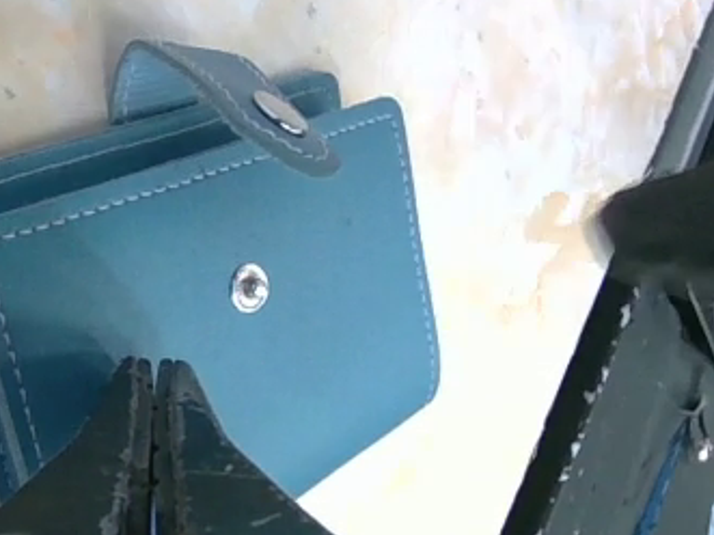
Q1. Need depth of the point at 702,63 from the camera. Answer in a sentence.
A1. The camera sees the point at 702,63 at a depth of 40.5 centimetres.

Q2. Depth estimate for the point at 59,419, please. Answer in a sentence.
A2. From the lens, the point at 59,419 is about 13.9 centimetres away.

Q3. Estimate depth: the point at 605,156. Answer in a sentence.
A3. The depth of the point at 605,156 is 33.1 centimetres.

Q4. How much distance lies between the point at 426,488 and the point at 561,262, point to point? Answer in a sentence.
A4. The actual distance between the point at 426,488 and the point at 561,262 is close to 9.4 centimetres.

Q5. The point at 671,70 — depth? Answer in a sentence.
A5. The point at 671,70 is at a depth of 37.7 centimetres.

Q6. Work out which of the point at 426,488 and the point at 561,262 is closer to the camera. Answer in a sentence.
A6. Measured from the camera, the closer of the point at 426,488 and the point at 561,262 is the point at 426,488.

Q7. i need the depth for the point at 5,477
Answer in a sentence.
A7. The z-distance from the camera to the point at 5,477 is 14.2 centimetres.

